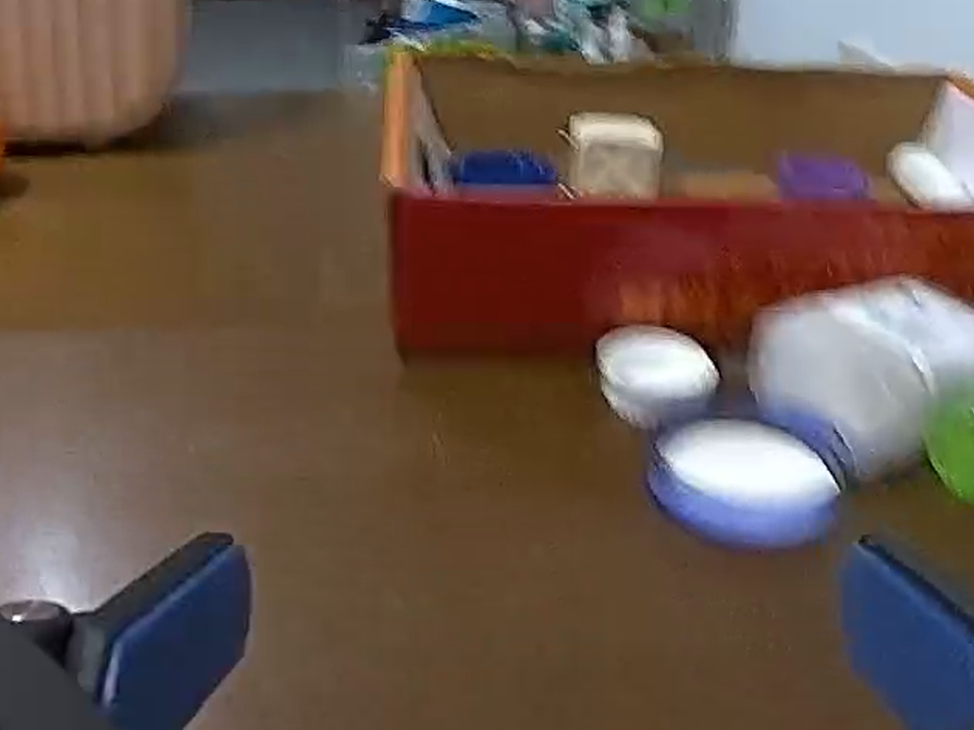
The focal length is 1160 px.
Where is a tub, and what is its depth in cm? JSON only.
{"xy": [882, 365], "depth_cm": 37.7}
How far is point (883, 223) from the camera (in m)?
0.432
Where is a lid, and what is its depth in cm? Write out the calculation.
Pixel: (743, 473)
Edge pixels: (651, 457), (835, 511)
Size in pixels = √((835 - 651)² + (511 - 457)²) = 192 px
Actual size ≈ 6.3 cm
Depth = focal length · actual size / size in pixels = 1160 · 6.3 / 192 = 38.1 cm
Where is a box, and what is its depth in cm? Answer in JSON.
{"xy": [758, 272], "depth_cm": 43.6}
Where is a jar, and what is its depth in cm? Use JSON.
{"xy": [658, 372], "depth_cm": 41.1}
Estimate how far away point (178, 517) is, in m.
0.341
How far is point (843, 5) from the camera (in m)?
1.747
